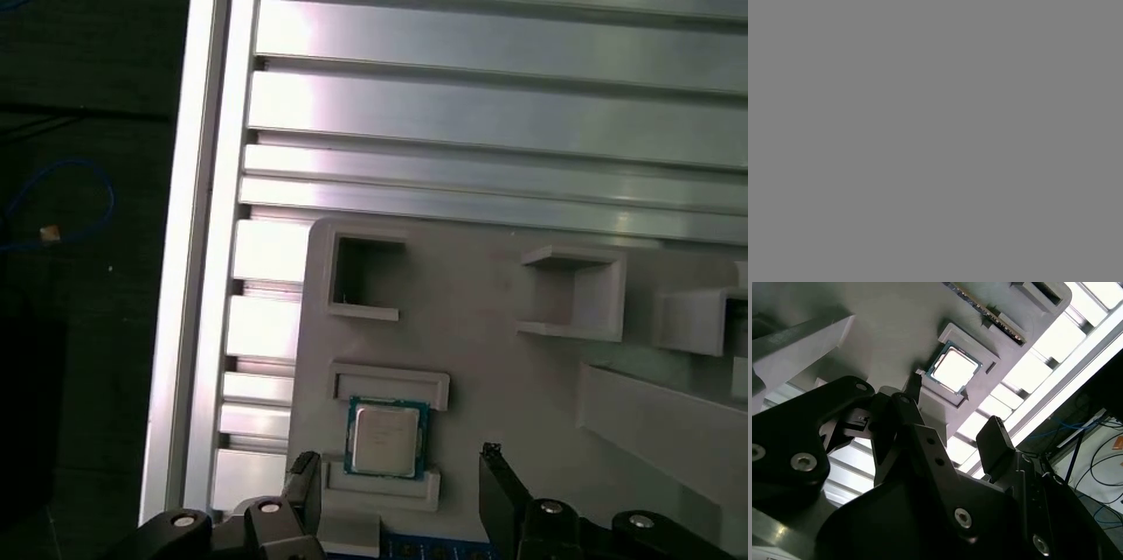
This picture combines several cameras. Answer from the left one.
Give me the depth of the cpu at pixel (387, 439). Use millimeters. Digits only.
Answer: 216
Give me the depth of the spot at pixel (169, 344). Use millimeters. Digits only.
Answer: 240
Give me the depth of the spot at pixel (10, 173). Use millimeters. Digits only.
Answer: 1122
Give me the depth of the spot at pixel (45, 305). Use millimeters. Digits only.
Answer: 1109
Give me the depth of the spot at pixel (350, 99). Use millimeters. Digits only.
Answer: 244
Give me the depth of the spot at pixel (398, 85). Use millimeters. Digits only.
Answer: 244
